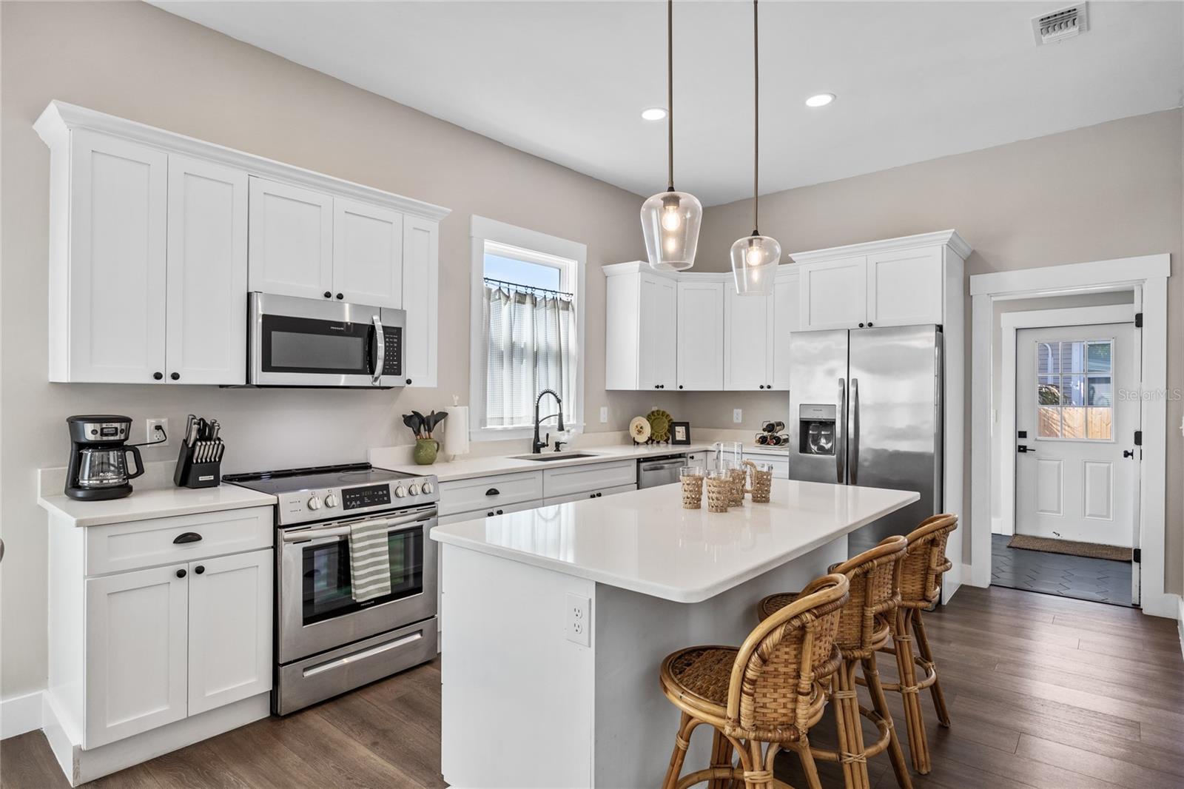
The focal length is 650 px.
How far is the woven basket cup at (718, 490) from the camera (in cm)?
241.0
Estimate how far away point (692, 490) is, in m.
2.473
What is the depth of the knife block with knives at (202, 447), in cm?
281.4
